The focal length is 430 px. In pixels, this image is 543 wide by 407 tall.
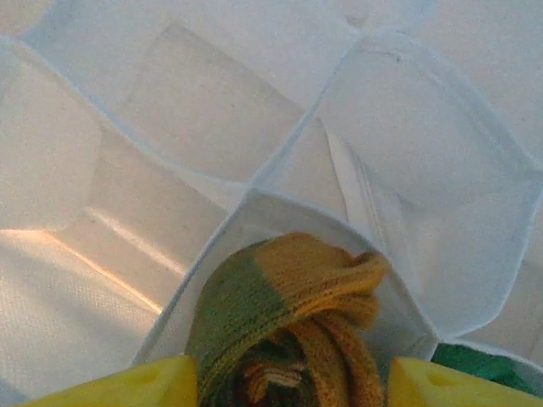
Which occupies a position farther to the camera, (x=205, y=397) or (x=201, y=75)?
(x=201, y=75)

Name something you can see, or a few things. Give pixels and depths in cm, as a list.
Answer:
- olive-green sock (285, 383): 10.4 cm

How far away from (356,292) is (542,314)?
16.1 centimetres

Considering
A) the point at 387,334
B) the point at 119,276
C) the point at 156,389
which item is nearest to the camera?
the point at 156,389

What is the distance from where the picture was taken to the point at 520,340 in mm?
208

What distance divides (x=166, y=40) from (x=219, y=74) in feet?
0.10

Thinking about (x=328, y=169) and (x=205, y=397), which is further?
(x=328, y=169)

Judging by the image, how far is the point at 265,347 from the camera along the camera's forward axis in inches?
4.13

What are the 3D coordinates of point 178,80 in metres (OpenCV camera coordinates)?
(-0.045, -0.060, 0.215)

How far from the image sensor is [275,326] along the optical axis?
95 mm

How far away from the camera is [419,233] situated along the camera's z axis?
20.5 cm

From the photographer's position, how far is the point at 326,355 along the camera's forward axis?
0.341 ft

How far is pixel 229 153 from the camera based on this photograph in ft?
0.70

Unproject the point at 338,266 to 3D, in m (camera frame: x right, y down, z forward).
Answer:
(0.017, 0.016, 0.110)

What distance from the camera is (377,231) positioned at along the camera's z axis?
209 millimetres

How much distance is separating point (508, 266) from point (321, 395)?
0.07 metres

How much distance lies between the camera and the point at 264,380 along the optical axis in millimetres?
104

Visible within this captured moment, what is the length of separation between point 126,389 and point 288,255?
5.4 cm
